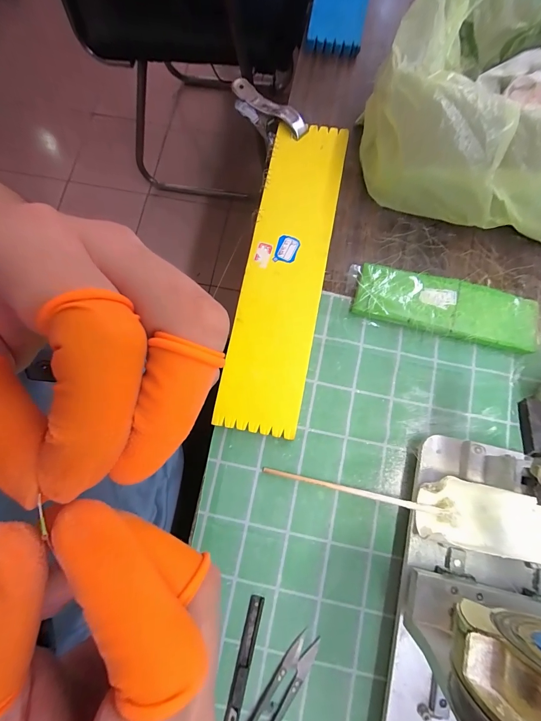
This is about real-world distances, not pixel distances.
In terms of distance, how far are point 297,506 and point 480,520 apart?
0.510 feet

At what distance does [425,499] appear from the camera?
259 millimetres

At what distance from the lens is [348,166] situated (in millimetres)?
363

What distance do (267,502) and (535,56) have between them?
1.597 ft

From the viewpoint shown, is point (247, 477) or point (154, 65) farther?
point (154, 65)

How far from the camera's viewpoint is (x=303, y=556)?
0.272 meters

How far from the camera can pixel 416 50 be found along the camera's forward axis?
27.2 cm

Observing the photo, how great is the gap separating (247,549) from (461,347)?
286 mm

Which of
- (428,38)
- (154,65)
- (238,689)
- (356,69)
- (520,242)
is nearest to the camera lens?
(238,689)

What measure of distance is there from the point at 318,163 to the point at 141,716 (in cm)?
41.6

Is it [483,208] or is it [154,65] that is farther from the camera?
[154,65]

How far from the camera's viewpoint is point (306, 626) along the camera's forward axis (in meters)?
0.260

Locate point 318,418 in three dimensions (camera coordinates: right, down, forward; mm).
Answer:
(46, 58, 298)

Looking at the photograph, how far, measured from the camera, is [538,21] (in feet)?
0.943

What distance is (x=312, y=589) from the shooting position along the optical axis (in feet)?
0.869

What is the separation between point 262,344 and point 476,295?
223 mm

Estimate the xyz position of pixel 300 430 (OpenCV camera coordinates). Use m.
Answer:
(0.029, 0.070, 0.296)

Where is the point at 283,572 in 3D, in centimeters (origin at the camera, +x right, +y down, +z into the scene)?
(1.1, 19.2, 26.9)

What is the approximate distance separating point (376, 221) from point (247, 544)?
1.177 feet

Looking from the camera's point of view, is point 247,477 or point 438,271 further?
point 438,271

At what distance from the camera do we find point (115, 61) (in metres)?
0.809

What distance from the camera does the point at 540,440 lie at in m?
0.198

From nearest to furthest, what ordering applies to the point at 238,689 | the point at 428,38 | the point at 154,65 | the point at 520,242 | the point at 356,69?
1. the point at 238,689
2. the point at 428,38
3. the point at 520,242
4. the point at 356,69
5. the point at 154,65
